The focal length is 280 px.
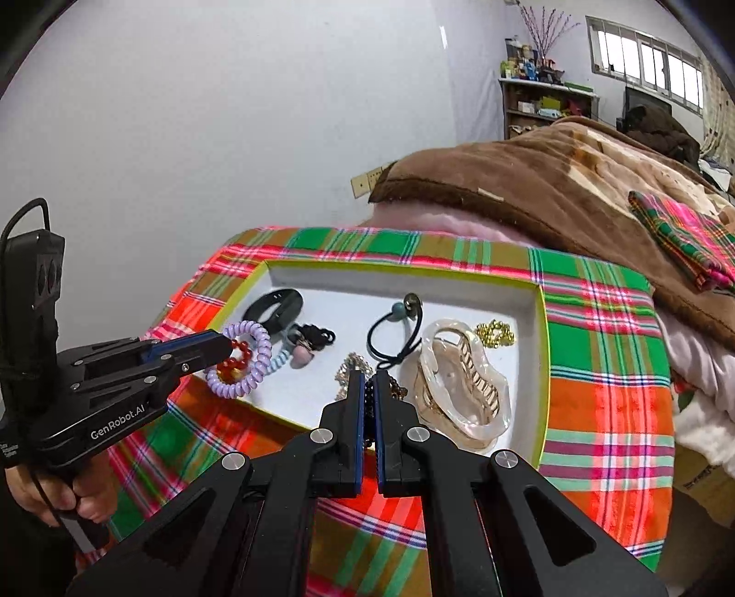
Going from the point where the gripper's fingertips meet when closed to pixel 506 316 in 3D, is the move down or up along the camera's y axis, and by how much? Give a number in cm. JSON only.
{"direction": "up", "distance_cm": 3.0}

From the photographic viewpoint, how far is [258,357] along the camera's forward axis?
0.159m

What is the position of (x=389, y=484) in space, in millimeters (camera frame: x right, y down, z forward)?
(6, 47, 65)

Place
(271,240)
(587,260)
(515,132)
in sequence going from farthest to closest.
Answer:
1. (515,132)
2. (271,240)
3. (587,260)

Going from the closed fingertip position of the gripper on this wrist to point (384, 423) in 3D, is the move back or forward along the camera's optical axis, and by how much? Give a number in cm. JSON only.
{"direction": "back", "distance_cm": 4.2}

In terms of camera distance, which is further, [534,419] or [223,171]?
[223,171]

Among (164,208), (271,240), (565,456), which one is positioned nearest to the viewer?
(565,456)

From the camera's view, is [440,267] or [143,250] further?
[143,250]

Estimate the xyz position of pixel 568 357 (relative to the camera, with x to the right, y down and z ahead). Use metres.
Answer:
(0.159, 0.038, 0.179)

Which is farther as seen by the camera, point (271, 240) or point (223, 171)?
point (223, 171)

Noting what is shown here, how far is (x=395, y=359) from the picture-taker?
8.15 inches

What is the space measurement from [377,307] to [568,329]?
0.173m

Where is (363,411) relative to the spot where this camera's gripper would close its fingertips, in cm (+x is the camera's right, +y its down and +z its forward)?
(-0.2, 0.0, -3.3)

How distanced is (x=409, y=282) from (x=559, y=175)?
16.31 inches

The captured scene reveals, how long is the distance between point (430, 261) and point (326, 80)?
94.2 centimetres

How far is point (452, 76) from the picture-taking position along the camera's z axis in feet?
3.645

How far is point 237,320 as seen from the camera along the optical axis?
0.270 meters

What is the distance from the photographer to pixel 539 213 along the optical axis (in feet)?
1.061

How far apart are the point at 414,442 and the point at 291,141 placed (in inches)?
39.76

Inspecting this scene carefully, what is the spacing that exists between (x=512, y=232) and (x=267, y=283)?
311 millimetres

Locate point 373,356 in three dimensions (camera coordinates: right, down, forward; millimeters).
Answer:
(6, 37, 219)

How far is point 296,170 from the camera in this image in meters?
0.903

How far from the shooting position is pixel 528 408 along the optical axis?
0.513 feet

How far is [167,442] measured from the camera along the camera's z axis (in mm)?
192

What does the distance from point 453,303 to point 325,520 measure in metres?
0.198

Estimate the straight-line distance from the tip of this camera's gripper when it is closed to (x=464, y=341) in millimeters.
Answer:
78

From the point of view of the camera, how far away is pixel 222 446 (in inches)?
7.30
